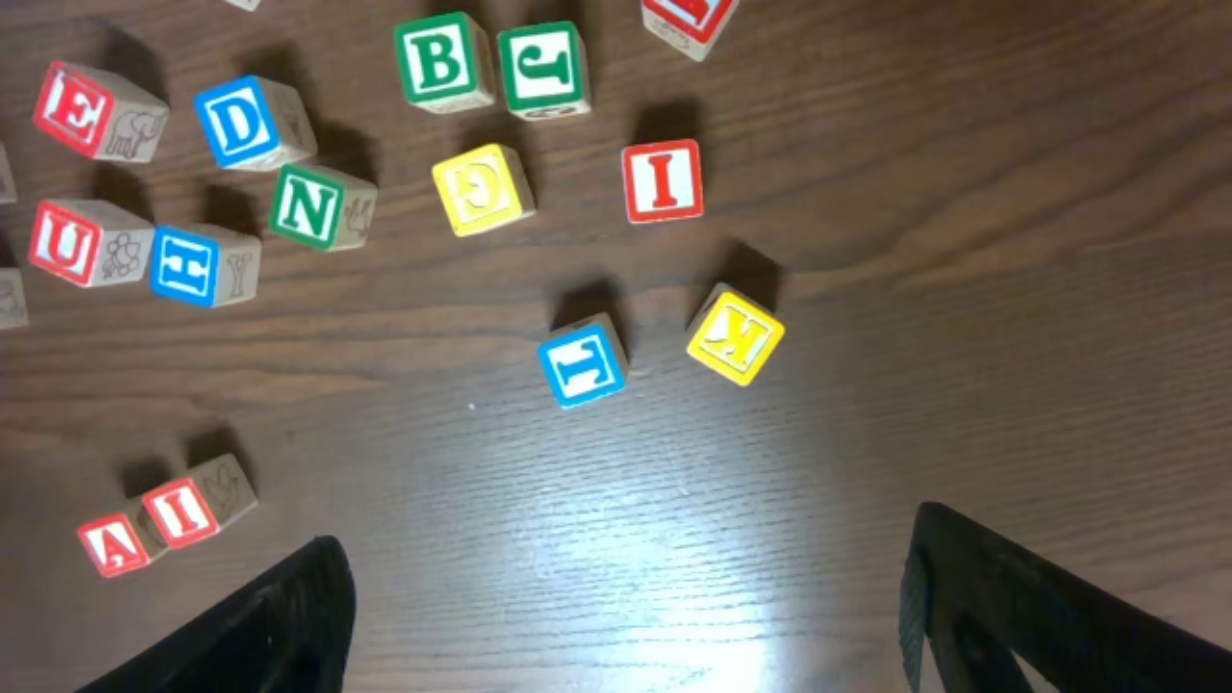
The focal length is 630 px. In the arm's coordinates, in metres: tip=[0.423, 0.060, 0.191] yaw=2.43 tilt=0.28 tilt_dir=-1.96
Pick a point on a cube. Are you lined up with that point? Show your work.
Cube: pixel (443, 49)
Going straight down, the gripper lands at: (650, 347)
Offset right in the image ≈ -0.082 m
Offset up in the image ≈ 0.122 m
Image right, in the arm's axes = (cos(yaw), sin(yaw)) = (cos(2.43), sin(2.43)) = (-0.757, 0.653)
Image up, in the arm's axes = (-sin(yaw), cos(yaw)) = (-0.653, -0.757)
Move = offset right · image right + offset up · image up = -0.082 · (-0.757, 0.653) + 0.122 · (-0.653, -0.757) = (-0.018, -0.146) m
Target = tip + move = (0.423, 0.060) + (-0.018, -0.146) = (0.405, -0.086) m
Distance to move = √((-0.018)² + (-0.146)²) = 0.147 m
Lined up (within 0.02 m)? 0.147 ≥ 0.02, so no
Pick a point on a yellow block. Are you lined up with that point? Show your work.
Yellow block: pixel (738, 335)
Going straight down, the gripper lands at: (650, 347)
Offset right in the image ≈ 0.036 m
Offset up in the image ≈ 0.011 m
Image right, in the arm's axes = (cos(yaw), sin(yaw)) = (cos(2.43), sin(2.43)) = (-0.757, 0.653)
Image up, in the arm's axes = (-sin(yaw), cos(yaw)) = (-0.653, -0.757)
Move = offset right · image right + offset up · image up = 0.036 · (-0.757, 0.653) + 0.011 · (-0.653, -0.757) = (-0.034, 0.015) m
Target = tip + move = (0.423, 0.060) + (-0.034, 0.015) = (0.389, 0.075) m
Distance to move = √((-0.034)² + 0.015²) = 0.037 m
Lined up (within 0.02 m)? 0.037 ≥ 0.02, so no
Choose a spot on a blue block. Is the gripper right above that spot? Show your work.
Blue block: pixel (580, 355)
Going straight down, the gripper lands at: (650, 347)
Offset right in the image ≈ -0.029 m
Offset up in the image ≈ 0.001 m
Image right, in the arm's axes = (cos(yaw), sin(yaw)) = (cos(2.43), sin(2.43)) = (-0.757, 0.653)
Image up, in the arm's axes = (-sin(yaw), cos(yaw)) = (-0.653, -0.757)
Move = offset right · image right + offset up · image up = -0.029 · (-0.757, 0.653) + 0.001 · (-0.653, -0.757) = (0.021, -0.020) m
Target = tip + move = (0.423, 0.060) + (0.021, -0.020) = (0.444, 0.040) m
Distance to move = √(0.021² + (-0.020)²) = 0.029 m
Lined up (within 0.02 m)? 0.029 ≥ 0.02, so no
